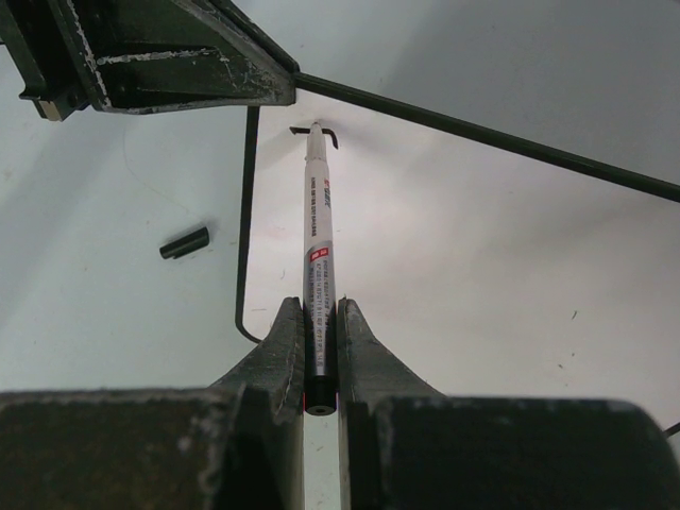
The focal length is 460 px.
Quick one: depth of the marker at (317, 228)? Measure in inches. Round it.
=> 6 in
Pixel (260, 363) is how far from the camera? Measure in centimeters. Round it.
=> 9 cm
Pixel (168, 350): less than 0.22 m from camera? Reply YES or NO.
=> NO
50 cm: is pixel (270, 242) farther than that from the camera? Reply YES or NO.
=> NO
